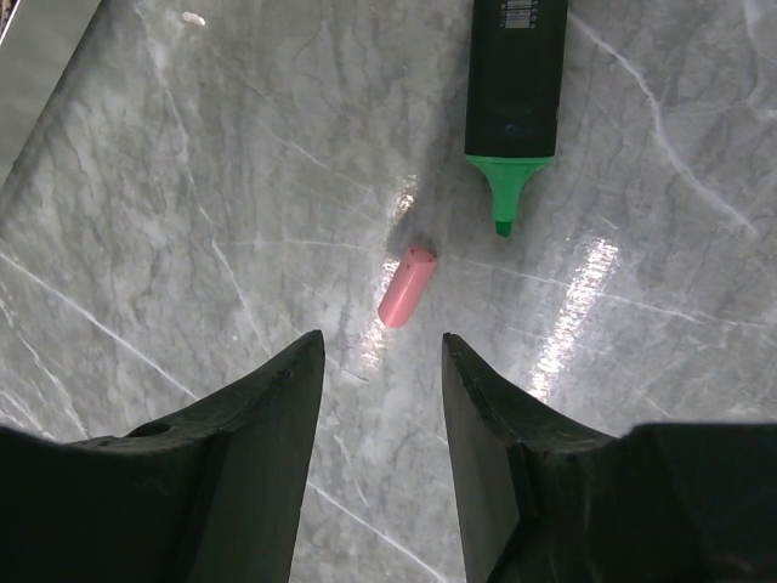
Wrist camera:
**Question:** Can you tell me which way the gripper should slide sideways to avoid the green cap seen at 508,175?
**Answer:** left

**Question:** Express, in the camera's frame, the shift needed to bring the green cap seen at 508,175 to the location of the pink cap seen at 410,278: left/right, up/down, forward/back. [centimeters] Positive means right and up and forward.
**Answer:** -2.9, -3.1, 3.1

